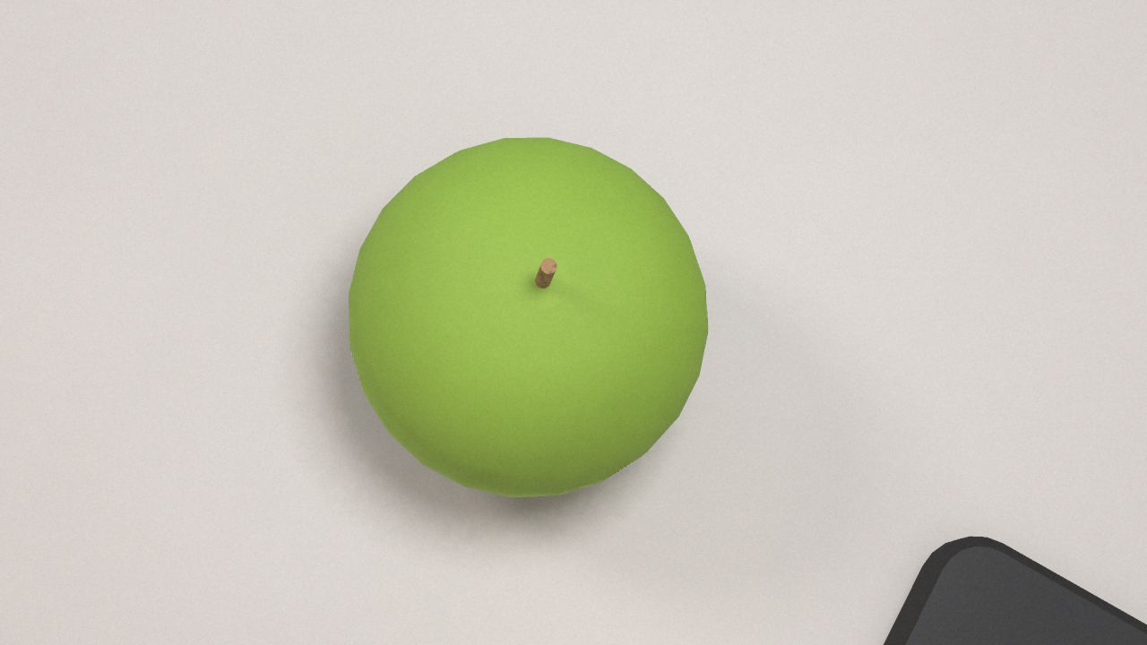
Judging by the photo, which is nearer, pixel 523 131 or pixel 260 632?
pixel 260 632

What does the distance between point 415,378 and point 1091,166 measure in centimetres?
15.2

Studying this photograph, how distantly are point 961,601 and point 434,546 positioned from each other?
97 mm

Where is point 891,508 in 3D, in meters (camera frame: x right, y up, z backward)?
(0.060, -0.035, -0.332)

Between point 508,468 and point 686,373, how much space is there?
0.110 feet

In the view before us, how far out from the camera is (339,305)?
0.328 m

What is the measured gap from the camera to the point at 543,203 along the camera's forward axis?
279 millimetres

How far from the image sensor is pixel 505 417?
27.7cm

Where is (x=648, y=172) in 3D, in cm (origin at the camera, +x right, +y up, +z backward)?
(1.5, 2.9, -34.0)

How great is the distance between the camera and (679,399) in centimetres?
29.1

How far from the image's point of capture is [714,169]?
0.342 meters

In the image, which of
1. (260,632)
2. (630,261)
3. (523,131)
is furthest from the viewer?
(523,131)

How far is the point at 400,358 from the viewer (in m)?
0.280

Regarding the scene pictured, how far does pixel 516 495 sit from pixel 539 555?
2.9 cm

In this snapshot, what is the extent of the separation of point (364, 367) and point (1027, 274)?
0.447ft

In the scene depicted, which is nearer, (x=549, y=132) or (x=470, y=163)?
(x=470, y=163)

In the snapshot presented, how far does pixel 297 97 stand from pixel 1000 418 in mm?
149

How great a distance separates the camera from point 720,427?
33.2cm

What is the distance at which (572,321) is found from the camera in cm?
27.5

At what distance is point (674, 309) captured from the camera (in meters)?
0.284

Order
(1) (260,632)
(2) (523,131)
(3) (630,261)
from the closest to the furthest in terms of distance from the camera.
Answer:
(3) (630,261)
(1) (260,632)
(2) (523,131)

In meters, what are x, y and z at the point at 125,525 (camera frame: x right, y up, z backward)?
(-0.081, -0.037, -0.316)

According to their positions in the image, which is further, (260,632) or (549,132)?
(549,132)
